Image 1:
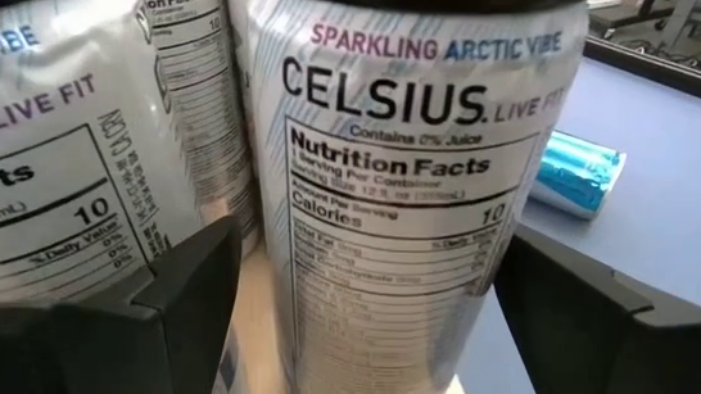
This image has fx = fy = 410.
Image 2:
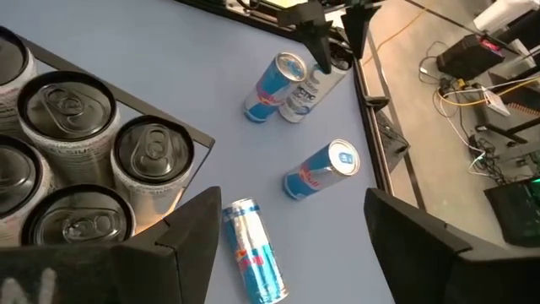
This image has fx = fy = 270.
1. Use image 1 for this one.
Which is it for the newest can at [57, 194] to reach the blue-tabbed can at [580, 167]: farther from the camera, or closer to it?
farther
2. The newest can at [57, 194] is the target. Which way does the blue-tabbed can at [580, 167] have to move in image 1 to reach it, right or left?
left
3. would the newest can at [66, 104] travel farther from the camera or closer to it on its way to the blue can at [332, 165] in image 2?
farther
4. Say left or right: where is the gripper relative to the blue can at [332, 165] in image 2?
left
